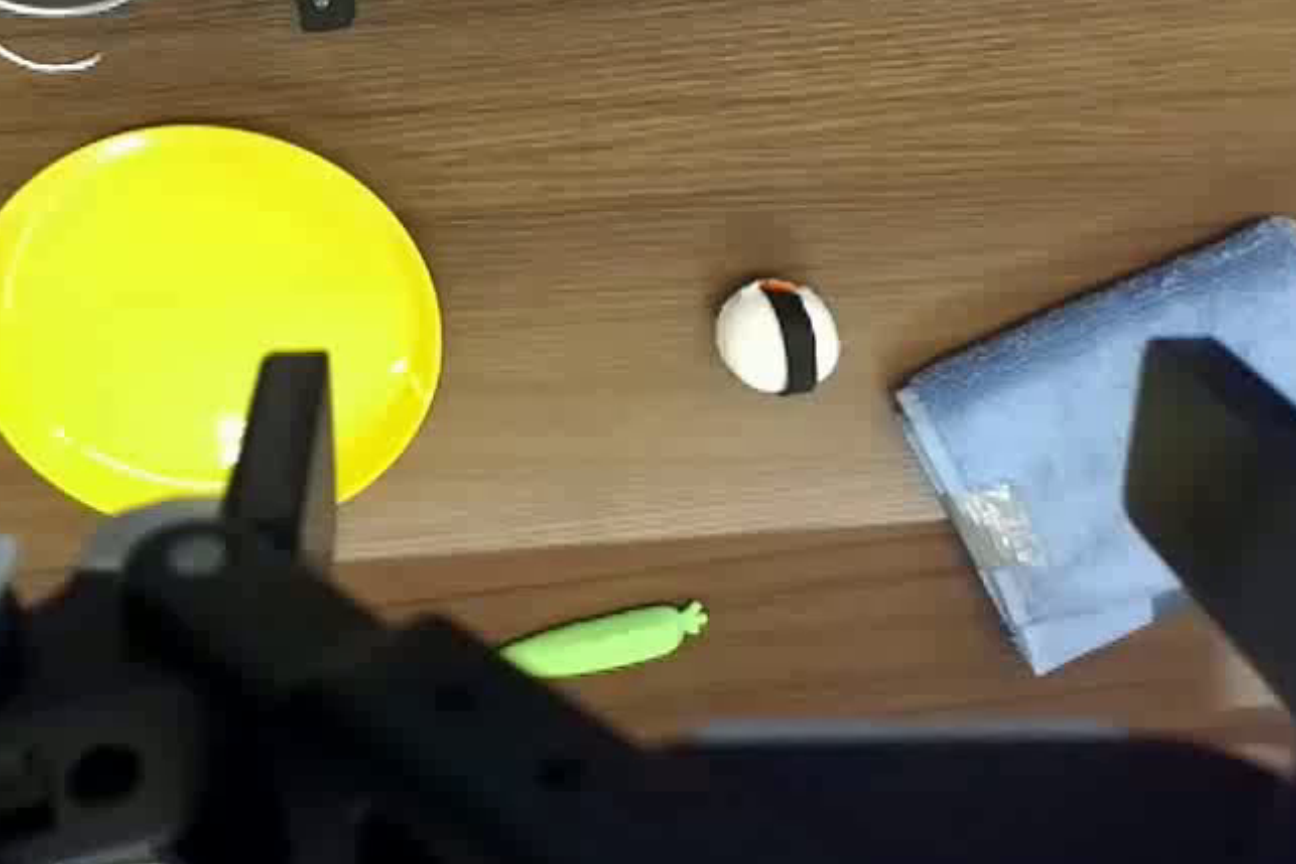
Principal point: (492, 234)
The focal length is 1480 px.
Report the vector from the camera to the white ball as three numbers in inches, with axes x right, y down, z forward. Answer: (4.4, 1.2, 22.7)
